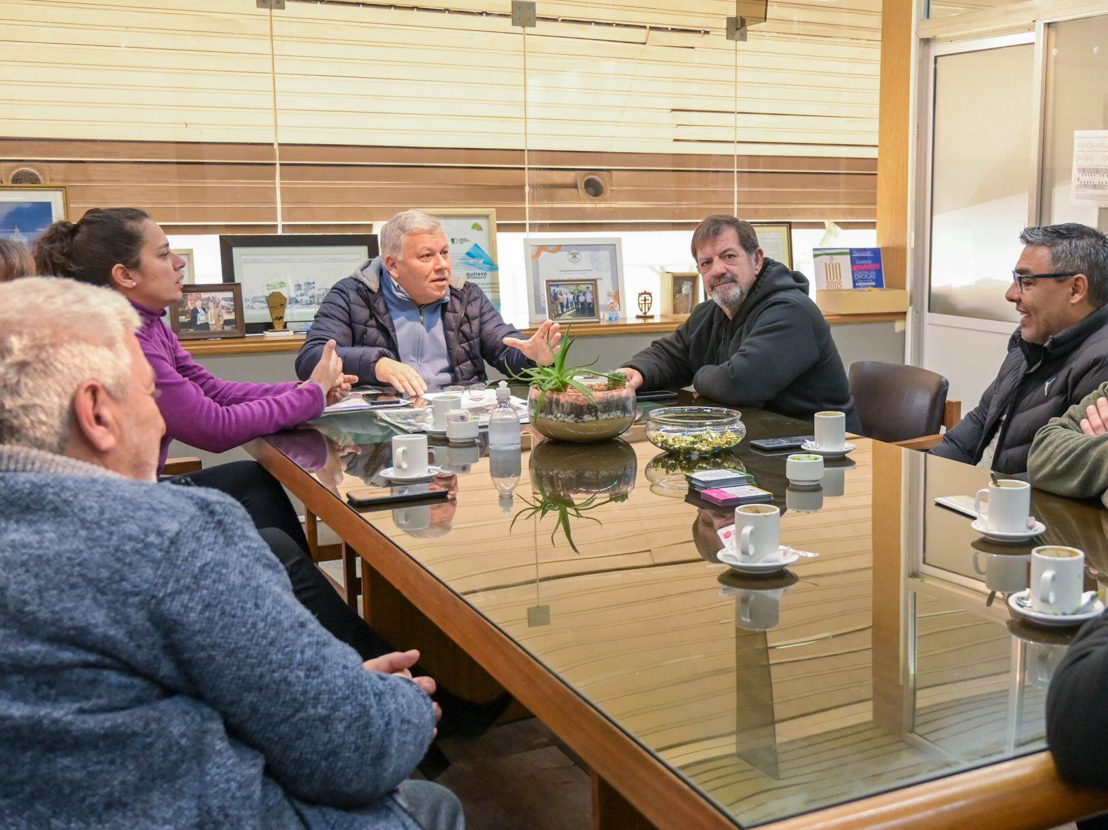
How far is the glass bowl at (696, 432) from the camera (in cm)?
310.5
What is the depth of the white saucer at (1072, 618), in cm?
180.5
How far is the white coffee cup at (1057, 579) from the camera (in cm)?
180.2
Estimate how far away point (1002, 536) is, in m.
2.262
